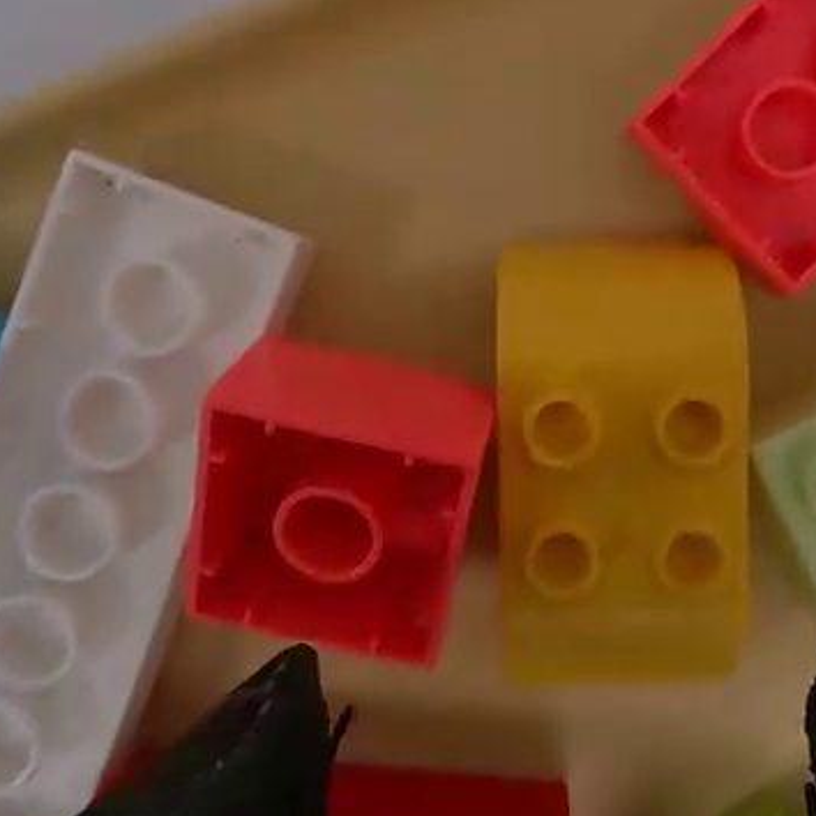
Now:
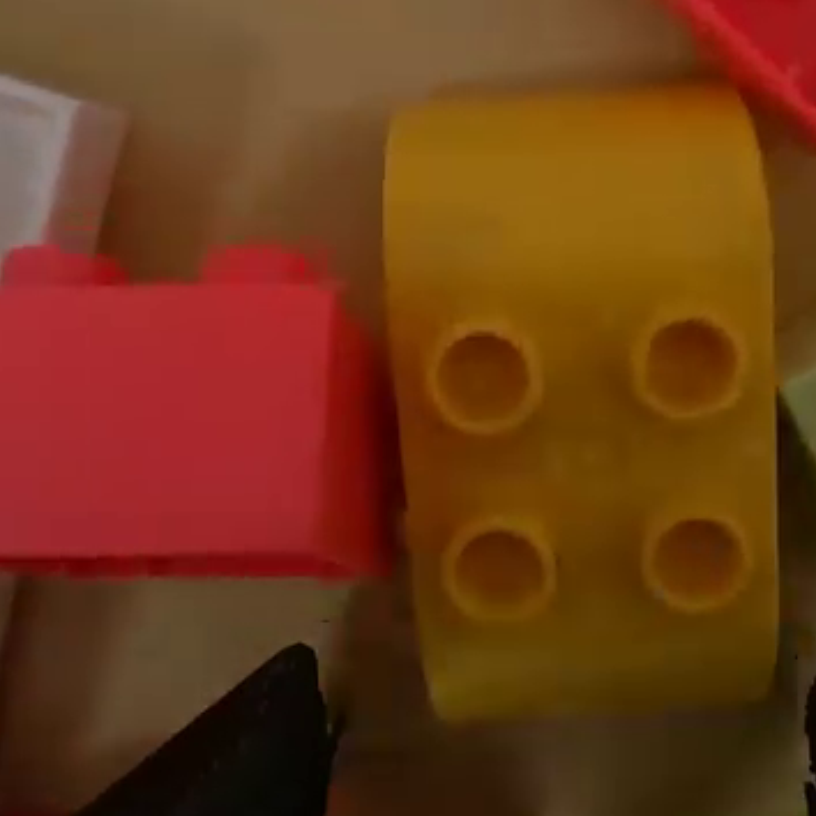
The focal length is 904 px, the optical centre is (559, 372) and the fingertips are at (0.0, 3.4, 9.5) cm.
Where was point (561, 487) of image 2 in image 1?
[606, 506]
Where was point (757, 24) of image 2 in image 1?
[743, 212]
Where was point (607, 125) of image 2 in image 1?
[644, 271]
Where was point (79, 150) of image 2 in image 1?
[292, 268]
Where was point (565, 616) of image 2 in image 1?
[603, 595]
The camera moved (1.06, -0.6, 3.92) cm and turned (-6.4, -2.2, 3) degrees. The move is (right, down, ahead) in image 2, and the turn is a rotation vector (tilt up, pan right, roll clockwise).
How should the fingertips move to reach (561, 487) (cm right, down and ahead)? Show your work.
Match in image 1: (606, 506)
Lens distortion: small
Without the rotation = (606, 506) rotated by (6.4, 2.2, -3) degrees = (645, 401)
Disparity in y = 401 − 487 = -86 px
Pixels from centre = 401 − 372 = 29 px
Depth = (focal length × move down − pixels from centre × move ahead) ÷ disparity = (904 × (-0.6) − 29 × 3.92) ÷ (-86) = (-542.4 − 113.68) ÷ (-86) = -656.08 ÷ (-86) = 7.6 cm
Right of the camera = (x − centre x) × depth ÷ focal length = (561 − 559) × 7.6 ÷ 904 = 0.0 cm
Down from the camera = (y − centre y) × depth ÷ focal length = (487 − 372) × 7.6 ÷ 904 = 1.0 cm
From the fingertips = (right, down, depth) − fingertips = (0.0, 1.0, 7.6) − (0.0, 3.4, 9.5) = (0.0, -2.4, -1.9) cm
If I closed now, would that point be between the fingertips? no
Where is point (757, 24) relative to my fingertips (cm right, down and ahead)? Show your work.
Match in image 1: (743, 212)
Lens distortion: small
Without the rotation = (743, 212) rotated by (6.4, 2.2, -3) degrees = (773, 93)
Disparity in y = 93 − 24 = 69 px
Pixels from centre = 93 − 372 = -279 px
Depth = (focal length × move down − pixels from centre × move ahead) ÷ disparity = (904 × (-0.6) − (-279) × 3.92) ÷ 69 = (-542.4 − (-1093.68)) ÷ 69 = 551.28 ÷ 69 = 8.0 cm
Right of the camera = (x − centre x) × depth ÷ focal length = (757 − 559) × 8.0 ÷ 904 = 1.8 cm
Down from the camera = (y − centre y) × depth ÷ focal length = (24 − 372) × 8.0 ÷ 904 = -3.1 cm
From the fingertips = (right, down, depth) − fingertips = (1.8, -3.1, 8.0) − (0.0, 3.4, 9.5) = (1.8, -6.5, -1.5) cm
If I closed now, would that point be between the fingertips? no
